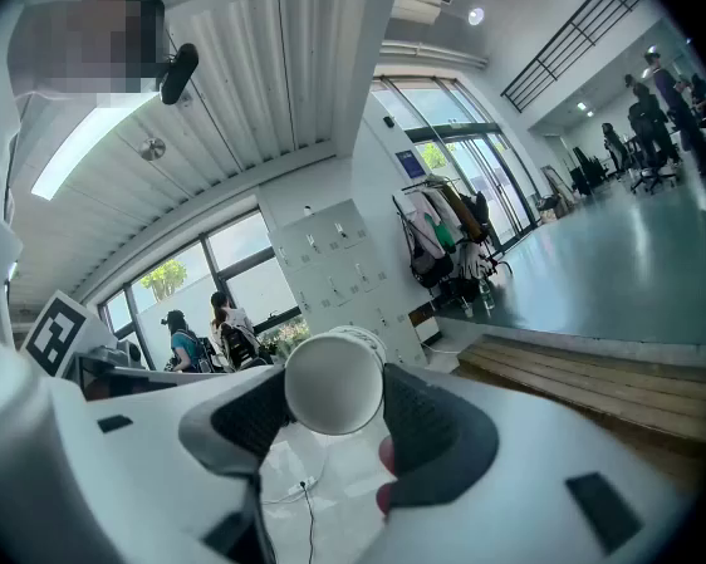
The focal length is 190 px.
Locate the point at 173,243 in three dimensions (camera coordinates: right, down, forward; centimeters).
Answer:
(-244.5, -52.0, 191.0)

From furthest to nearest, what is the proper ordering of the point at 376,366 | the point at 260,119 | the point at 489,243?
the point at 489,243 → the point at 260,119 → the point at 376,366

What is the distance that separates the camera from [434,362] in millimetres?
1878

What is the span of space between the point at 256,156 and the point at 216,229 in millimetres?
1173

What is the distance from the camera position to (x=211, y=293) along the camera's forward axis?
7.152 ft

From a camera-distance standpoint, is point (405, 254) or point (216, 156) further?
point (405, 254)

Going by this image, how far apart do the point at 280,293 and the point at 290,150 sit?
191.0cm

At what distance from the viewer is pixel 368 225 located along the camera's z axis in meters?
2.36

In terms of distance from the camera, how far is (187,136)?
1062 millimetres

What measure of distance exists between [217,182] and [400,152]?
2.68 m

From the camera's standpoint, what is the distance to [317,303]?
1707mm

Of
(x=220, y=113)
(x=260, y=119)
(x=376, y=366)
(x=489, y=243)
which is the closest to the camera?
(x=376, y=366)

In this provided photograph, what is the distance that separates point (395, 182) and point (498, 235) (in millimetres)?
2548

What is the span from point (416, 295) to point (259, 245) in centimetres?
220.2

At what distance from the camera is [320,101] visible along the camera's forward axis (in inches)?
59.06

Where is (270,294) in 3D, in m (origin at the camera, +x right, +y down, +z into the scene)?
(-1.084, 0.173, 2.351)

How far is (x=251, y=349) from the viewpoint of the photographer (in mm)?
1657

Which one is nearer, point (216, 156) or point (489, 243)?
point (216, 156)

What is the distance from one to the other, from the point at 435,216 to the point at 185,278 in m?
3.39

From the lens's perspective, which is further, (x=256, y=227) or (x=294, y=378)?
(x=256, y=227)

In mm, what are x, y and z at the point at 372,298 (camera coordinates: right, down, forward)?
(188, 157, 1818)

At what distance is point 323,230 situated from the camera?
176.9cm

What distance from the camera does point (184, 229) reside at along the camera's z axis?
73.28 inches
